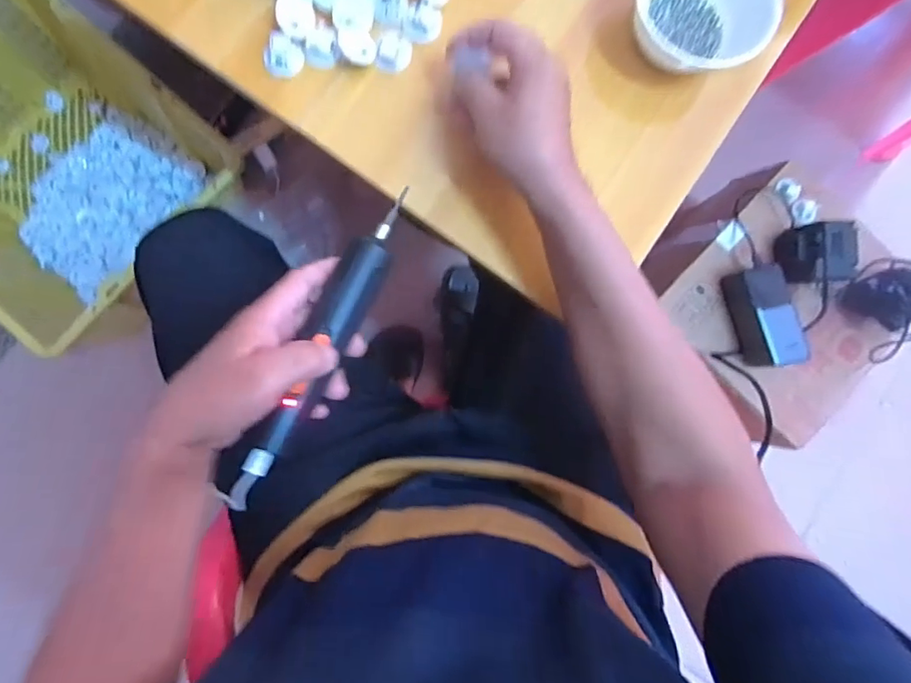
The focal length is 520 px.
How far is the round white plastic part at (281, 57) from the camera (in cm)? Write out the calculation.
Edge pixels: (280, 31), (280, 78)
Actual size ≈ 3.8 cm
Size in the image = 78 − 31 = 47 px
Depth = focal length × actual size ÷ size in the image = 520 × 3.8 ÷ 47 = 42.0 cm
